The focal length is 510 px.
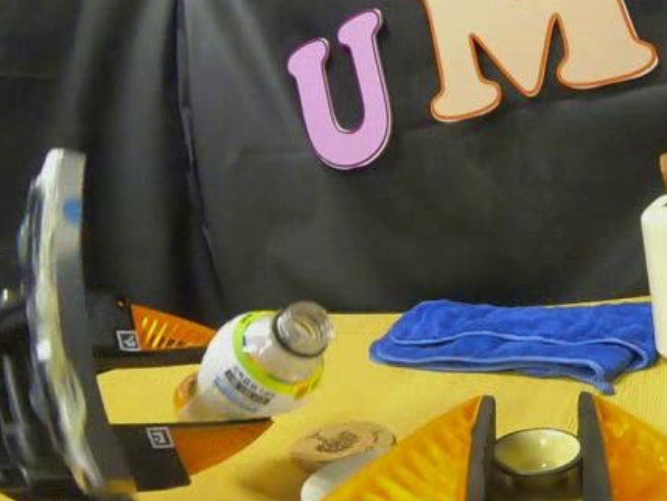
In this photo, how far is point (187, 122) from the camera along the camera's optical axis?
1.436m

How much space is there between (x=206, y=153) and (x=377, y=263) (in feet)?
2.186

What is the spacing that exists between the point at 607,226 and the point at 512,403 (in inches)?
16.91

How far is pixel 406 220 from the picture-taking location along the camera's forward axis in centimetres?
94.8

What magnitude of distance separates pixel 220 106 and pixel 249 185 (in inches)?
10.92

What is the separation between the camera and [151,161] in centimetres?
139.1

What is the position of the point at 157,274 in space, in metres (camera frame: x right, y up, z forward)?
(-0.509, -0.088, 1.367)

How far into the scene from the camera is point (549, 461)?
0.115 metres

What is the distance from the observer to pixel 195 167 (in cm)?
142.3

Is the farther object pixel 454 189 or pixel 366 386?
pixel 454 189

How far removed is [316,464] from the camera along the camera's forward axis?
1.269 ft

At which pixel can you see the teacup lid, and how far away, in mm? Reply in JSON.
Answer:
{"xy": [538, 456], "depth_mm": 119}

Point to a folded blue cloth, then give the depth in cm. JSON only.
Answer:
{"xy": [515, 338], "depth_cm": 51.1}

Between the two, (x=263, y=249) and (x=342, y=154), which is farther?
(x=263, y=249)

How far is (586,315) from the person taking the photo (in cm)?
51.1

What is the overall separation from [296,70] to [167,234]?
628 mm

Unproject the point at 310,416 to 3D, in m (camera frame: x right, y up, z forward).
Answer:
(-0.038, -0.195, 0.511)

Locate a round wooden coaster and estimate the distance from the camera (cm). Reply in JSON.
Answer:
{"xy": [341, 442], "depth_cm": 42.1}

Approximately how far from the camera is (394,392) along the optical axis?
52.6 cm

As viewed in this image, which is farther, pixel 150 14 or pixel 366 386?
pixel 150 14
